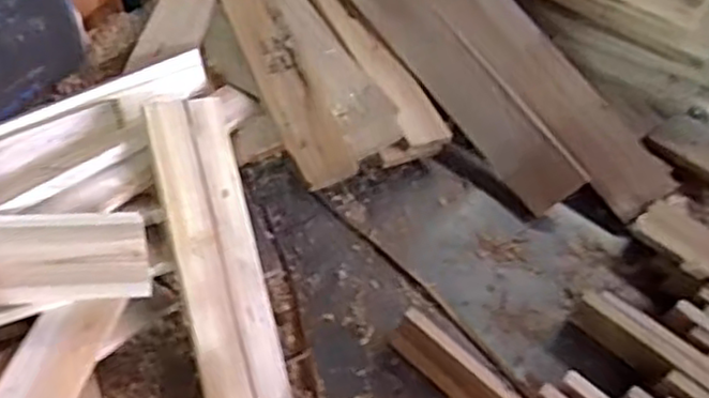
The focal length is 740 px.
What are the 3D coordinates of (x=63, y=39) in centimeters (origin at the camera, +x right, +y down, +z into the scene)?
(-26.7, -14.7, 65.4)

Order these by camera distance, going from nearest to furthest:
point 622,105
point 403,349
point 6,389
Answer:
point 6,389 < point 403,349 < point 622,105

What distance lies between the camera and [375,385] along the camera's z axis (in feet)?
2.338

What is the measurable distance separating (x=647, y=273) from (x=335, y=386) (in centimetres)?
33.9

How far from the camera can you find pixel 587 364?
73.6cm

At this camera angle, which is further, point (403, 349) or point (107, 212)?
point (403, 349)

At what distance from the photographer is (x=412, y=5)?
2.799ft

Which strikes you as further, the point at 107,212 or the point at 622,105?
the point at 622,105

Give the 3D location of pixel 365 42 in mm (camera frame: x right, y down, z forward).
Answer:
(12, -185, 861)

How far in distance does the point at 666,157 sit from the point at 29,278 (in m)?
0.682

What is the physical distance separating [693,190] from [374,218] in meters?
0.363

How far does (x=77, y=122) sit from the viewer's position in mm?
690

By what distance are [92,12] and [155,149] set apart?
0.918 feet

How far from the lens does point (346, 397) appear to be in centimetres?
70.7

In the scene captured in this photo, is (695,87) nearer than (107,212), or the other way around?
(107,212)

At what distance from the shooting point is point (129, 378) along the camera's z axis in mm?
697

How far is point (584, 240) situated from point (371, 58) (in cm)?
30.9

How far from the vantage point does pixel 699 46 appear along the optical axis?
809mm

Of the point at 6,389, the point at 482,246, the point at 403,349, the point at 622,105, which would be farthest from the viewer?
the point at 622,105

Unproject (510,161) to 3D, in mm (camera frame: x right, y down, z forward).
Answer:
(171, -43, 834)

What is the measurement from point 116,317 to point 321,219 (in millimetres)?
253

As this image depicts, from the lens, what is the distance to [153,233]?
2.273 ft

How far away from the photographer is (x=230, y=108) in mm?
804
